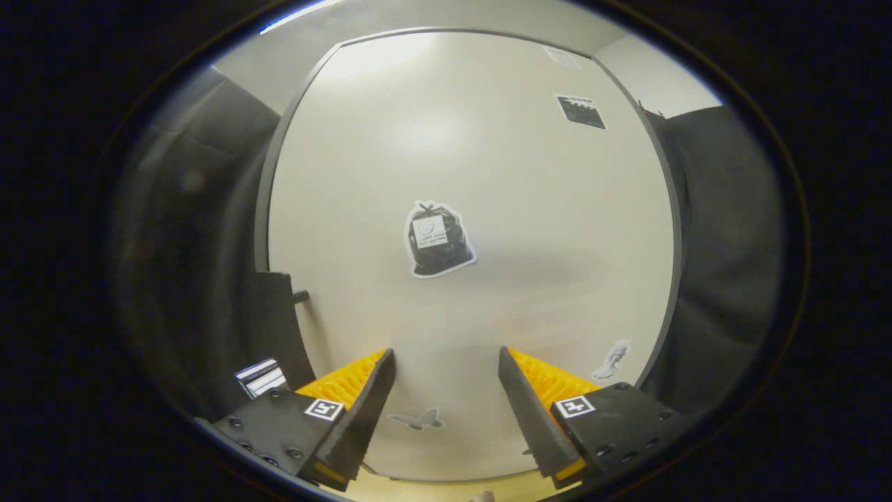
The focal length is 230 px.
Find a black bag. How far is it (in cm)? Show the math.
Position in the image: (444, 255)
Endpoints: (410, 244), (460, 226)
Span in the image = √((460 - 410)² + (244 - 226)²) = 53 px
Actual span ≈ 3.4 cm
Distance = focal length · actual span / span in the image = 230 · 3.4 / 53 = 14.8 cm
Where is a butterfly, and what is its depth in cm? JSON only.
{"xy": [426, 420], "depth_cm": 14.1}
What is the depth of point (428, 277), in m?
0.140
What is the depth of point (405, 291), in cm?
14.0
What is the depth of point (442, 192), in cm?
14.0
